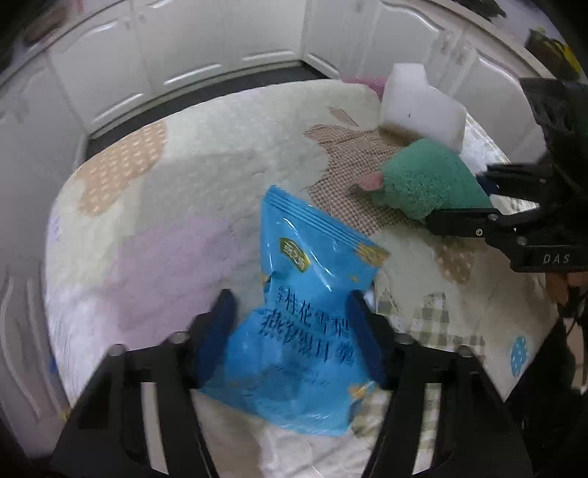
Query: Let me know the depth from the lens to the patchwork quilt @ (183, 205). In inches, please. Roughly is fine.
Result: 6 in
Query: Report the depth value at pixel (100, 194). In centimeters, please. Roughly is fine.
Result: 14 cm
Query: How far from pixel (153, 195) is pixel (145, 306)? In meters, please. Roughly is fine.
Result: 0.08 m
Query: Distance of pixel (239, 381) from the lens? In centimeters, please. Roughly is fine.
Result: 9 cm
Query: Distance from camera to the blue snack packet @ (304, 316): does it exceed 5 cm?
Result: yes
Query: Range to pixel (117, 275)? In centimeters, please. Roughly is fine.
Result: 12 cm
